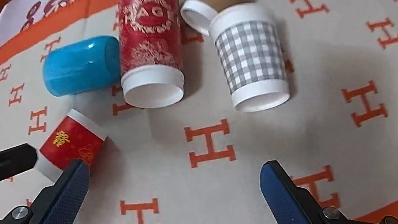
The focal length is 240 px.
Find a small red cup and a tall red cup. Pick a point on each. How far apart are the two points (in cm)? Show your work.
Small red cup: pixel (70, 145), depth: about 23.3 cm
Tall red cup: pixel (150, 40), depth: about 23.5 cm
Difference across the image: about 13.8 cm
Depth difference = 23.5 - 23.3 = 0.2 cm
Total distance = sqrt(difference across the image^2 + depth difference^2) = sqrt(13.8^2 + 0.2^2) = 13.8 cm
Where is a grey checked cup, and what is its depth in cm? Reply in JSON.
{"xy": [251, 56], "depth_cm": 19.6}
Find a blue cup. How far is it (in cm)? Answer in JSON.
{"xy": [80, 67], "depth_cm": 28.0}
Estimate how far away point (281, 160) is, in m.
0.208
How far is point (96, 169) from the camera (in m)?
0.273
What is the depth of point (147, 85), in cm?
22.4
